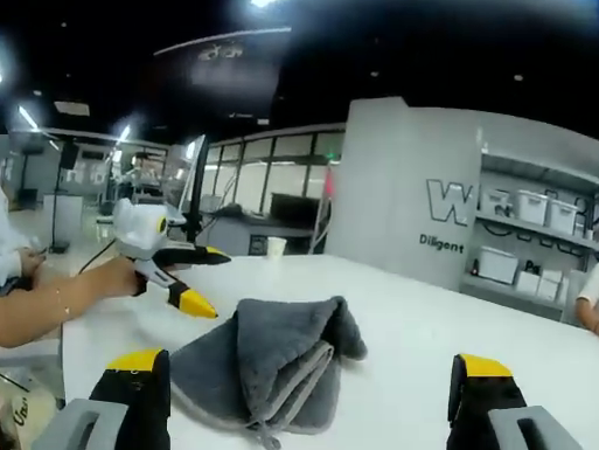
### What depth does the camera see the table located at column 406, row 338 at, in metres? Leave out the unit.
0.42

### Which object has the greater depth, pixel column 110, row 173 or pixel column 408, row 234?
pixel column 110, row 173

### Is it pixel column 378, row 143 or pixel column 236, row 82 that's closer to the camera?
pixel column 236, row 82

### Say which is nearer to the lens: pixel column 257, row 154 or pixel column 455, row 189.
pixel column 455, row 189

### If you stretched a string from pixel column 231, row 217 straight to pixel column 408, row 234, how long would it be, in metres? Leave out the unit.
1.95

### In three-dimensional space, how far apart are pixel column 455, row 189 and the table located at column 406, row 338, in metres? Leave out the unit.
2.47

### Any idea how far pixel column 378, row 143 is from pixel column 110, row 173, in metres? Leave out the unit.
5.98

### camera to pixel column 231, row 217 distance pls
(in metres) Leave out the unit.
2.53

